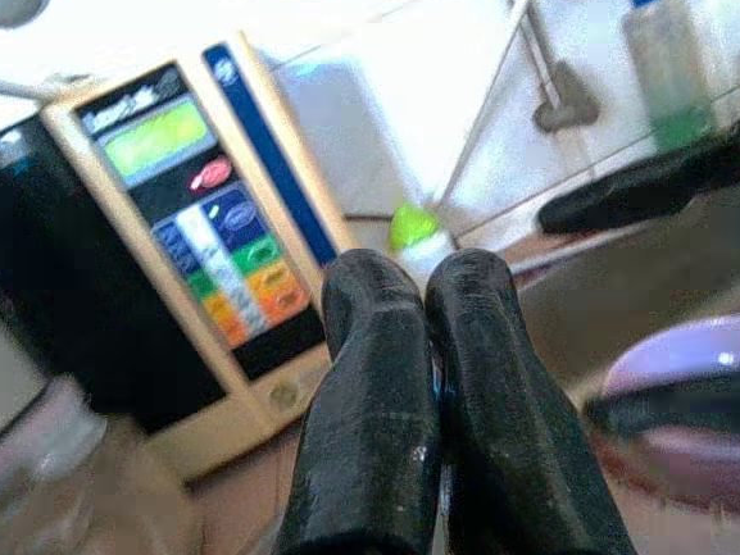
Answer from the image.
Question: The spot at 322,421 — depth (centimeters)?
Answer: About 6.1 centimeters from the camera.

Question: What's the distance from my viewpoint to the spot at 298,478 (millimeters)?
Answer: Depth: 58 millimeters.

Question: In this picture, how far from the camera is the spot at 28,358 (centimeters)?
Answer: That's 29.2 centimeters.

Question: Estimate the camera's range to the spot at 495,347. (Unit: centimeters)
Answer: Depth: 6.9 centimeters.

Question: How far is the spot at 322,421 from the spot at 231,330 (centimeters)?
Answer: About 31.4 centimeters.

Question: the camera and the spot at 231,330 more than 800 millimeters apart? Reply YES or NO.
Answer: NO

